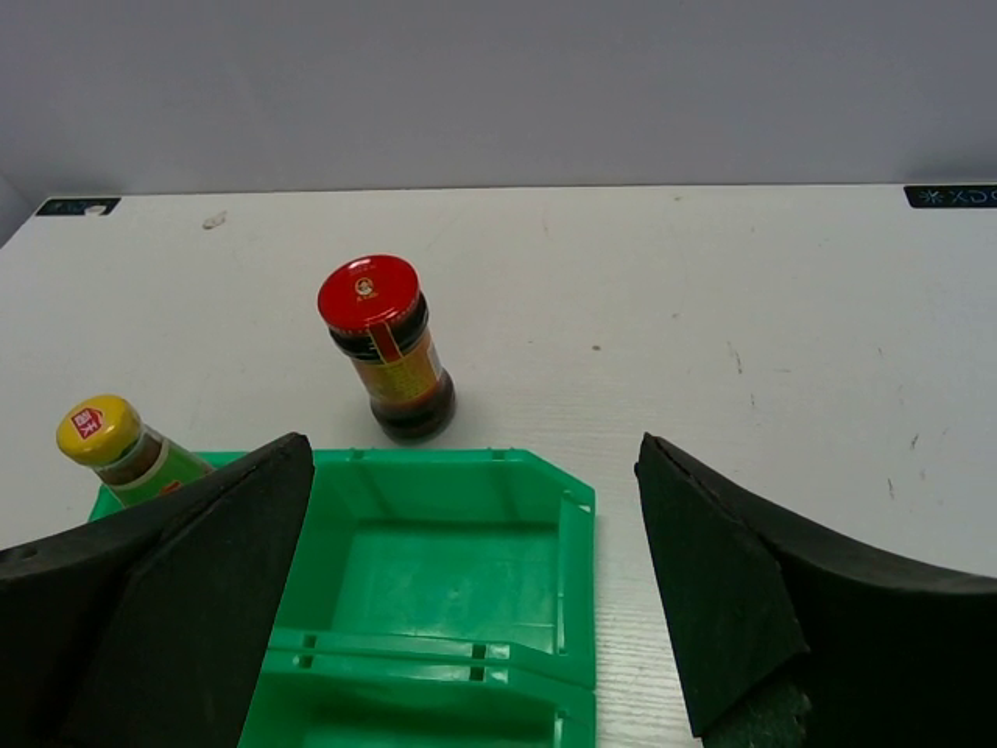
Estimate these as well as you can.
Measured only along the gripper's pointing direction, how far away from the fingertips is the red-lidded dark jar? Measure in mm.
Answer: About 196 mm.
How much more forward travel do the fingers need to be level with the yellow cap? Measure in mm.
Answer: It's 73 mm.
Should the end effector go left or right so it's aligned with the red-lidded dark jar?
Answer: That's left.
